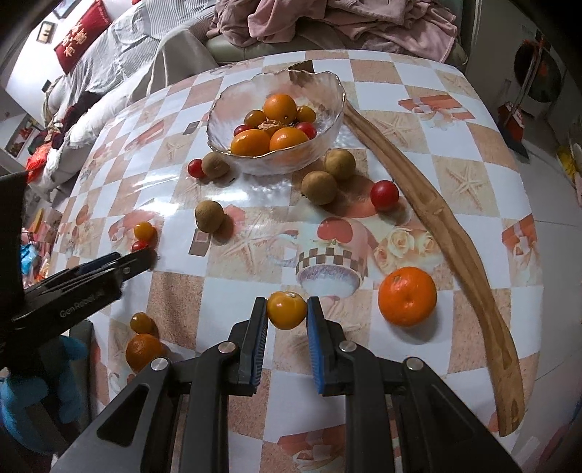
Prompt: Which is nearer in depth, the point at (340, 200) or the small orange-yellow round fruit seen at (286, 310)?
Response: the small orange-yellow round fruit seen at (286, 310)

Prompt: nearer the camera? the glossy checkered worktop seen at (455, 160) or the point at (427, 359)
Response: the point at (427, 359)

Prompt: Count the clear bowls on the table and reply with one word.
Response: One

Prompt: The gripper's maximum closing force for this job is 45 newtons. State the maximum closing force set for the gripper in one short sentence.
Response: The maximum closing force is 45 newtons.

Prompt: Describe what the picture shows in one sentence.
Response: A black robot gripper is over a table with a glossy checkered cover, where fruits lie scattered around a clear bowl of fruit and a long curved strip of wood.

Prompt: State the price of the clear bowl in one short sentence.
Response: I can't tell the bowl's price from the photo.

